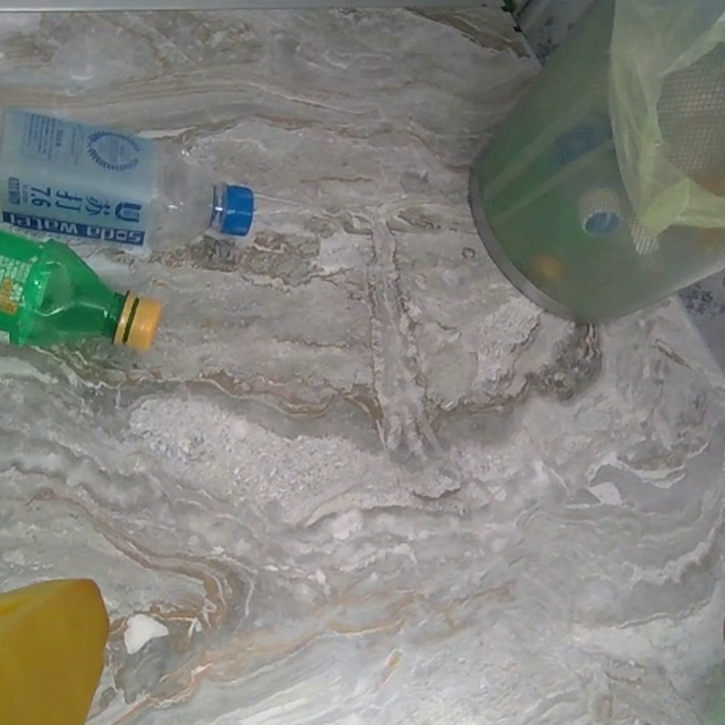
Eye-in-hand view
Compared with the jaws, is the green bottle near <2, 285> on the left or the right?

Left.

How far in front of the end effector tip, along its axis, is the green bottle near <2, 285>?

22.3 centimetres.

